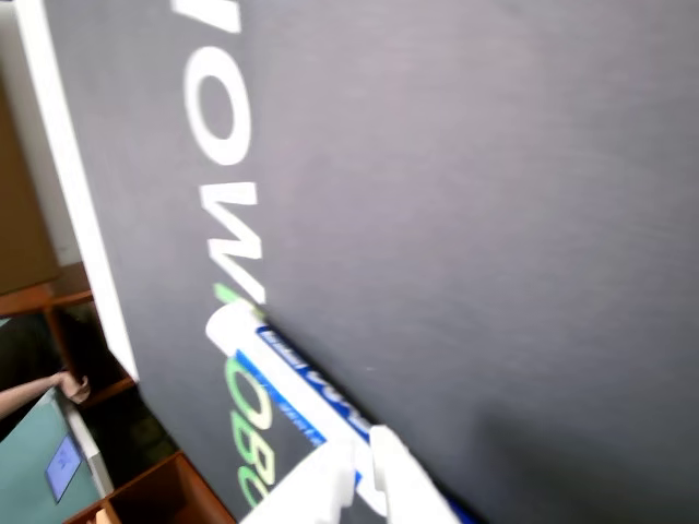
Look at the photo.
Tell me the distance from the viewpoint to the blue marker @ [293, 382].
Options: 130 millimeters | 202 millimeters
130 millimeters
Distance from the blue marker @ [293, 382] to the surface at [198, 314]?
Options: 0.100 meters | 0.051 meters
0.100 meters
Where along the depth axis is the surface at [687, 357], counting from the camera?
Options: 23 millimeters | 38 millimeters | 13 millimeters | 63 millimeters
63 millimeters
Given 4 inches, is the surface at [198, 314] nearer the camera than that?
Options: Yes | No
No
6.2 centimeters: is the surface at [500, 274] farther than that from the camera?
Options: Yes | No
Yes
